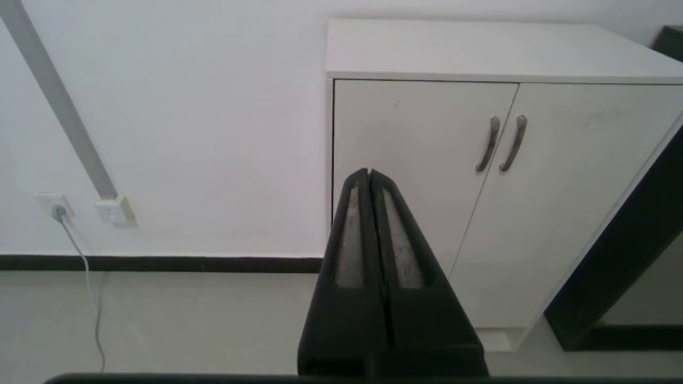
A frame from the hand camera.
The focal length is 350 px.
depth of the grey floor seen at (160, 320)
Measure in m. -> The grey floor seen at (160, 320) is at a depth of 1.050 m.
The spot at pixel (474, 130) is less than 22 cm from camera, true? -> no
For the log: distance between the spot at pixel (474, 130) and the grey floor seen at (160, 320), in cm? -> A string stretched from the spot at pixel (474, 130) to the grey floor seen at (160, 320) would measure 103.2 cm.
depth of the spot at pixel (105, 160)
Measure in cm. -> The depth of the spot at pixel (105, 160) is 88.2 cm.
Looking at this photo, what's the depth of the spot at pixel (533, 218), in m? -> The camera sees the spot at pixel (533, 218) at a depth of 0.649 m.
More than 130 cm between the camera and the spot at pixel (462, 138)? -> no
